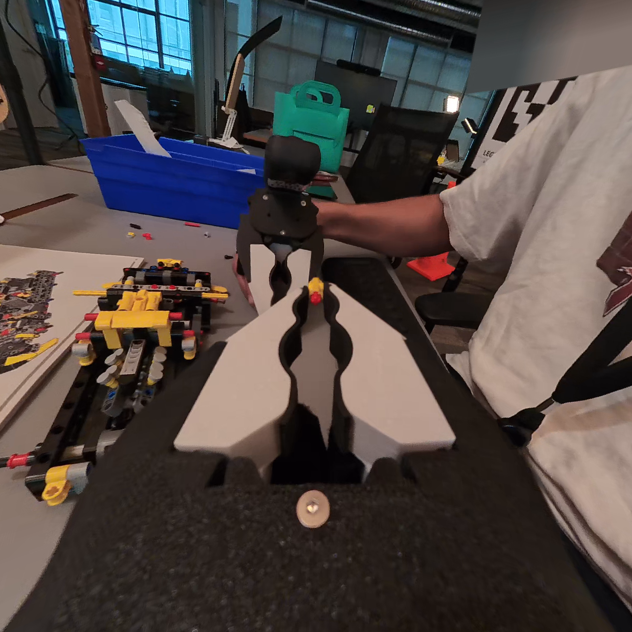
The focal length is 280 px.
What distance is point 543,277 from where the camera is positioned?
0.279 metres

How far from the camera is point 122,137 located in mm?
525

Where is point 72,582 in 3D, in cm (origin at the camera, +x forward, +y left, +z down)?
(4.6, 3.8, 4.2)

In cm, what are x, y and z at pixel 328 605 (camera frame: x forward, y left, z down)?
(4.0, -0.2, 4.1)

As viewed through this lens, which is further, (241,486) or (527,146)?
(527,146)

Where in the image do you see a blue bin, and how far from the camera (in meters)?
(172, 180), 0.462 meters

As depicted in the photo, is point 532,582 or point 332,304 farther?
point 332,304

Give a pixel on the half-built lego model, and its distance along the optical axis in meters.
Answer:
(136,340), 0.199 meters

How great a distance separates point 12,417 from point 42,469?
0.074 metres

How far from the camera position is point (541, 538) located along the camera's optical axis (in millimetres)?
50

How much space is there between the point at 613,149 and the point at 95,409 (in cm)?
45.9

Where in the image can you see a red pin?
[316,299]

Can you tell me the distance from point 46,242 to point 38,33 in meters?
6.342

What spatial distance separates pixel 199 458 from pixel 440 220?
43.1cm

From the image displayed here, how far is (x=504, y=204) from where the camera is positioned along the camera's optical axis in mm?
342

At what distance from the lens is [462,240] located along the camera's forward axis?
0.391 metres

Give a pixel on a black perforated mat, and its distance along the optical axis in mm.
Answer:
[376, 296], 359 mm

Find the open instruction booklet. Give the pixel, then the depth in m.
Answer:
(31, 314), 0.258 m

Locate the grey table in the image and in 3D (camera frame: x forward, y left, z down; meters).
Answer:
[56,224], at (0.412, 0.375, -0.135)

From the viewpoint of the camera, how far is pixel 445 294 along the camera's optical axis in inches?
19.32

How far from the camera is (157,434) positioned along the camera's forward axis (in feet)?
0.219

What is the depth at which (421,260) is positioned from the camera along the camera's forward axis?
94.86 inches

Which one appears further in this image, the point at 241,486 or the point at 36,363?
the point at 36,363
